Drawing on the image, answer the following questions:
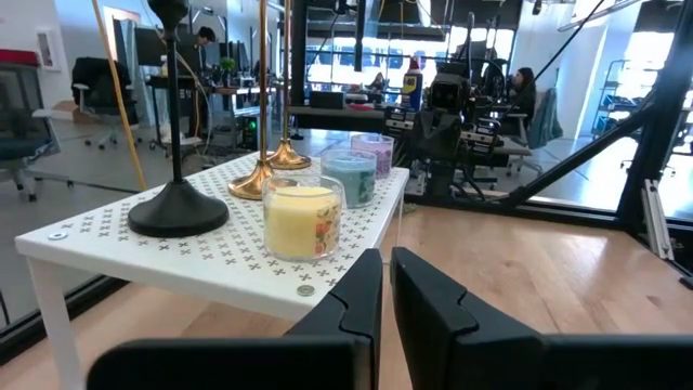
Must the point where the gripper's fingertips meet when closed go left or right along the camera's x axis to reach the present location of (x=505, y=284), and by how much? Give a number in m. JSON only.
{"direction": "right", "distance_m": 0.197}

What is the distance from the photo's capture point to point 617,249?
59.3 cm

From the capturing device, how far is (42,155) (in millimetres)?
2849

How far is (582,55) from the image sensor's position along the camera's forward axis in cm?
337.4

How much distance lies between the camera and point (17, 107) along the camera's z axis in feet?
9.350

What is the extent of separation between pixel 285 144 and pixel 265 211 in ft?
0.788

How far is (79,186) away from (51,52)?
270.5cm

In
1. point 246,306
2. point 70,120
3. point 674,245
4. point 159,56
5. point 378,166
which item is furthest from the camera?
point 70,120

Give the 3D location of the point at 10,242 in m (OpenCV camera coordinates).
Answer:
(-2.084, 0.266, 2.133)

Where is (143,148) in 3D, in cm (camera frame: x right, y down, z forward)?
(-261.2, -63.1, 441.4)

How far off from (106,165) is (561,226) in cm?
428.6

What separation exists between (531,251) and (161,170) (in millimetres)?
3812

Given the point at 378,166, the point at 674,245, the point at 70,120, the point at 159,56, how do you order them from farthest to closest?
the point at 70,120, the point at 159,56, the point at 674,245, the point at 378,166

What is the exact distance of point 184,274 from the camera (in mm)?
193

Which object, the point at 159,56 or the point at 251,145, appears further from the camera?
the point at 251,145

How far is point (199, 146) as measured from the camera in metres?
4.409

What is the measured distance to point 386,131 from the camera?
60.1 centimetres

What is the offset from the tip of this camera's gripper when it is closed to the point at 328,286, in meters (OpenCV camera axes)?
(-0.021, 0.029, 0.082)

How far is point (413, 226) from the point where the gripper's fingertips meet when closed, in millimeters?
532

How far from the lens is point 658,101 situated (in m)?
0.603

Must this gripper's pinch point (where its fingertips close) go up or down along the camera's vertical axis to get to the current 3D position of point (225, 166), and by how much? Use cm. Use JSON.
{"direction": "up", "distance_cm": 5.7}

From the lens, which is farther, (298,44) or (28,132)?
(28,132)

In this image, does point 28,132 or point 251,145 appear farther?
point 251,145

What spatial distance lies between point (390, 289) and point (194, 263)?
282 mm

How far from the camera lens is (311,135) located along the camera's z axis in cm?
115.6

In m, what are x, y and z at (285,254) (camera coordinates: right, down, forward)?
(-0.039, 0.033, 0.212)

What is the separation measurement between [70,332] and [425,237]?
47.4 centimetres
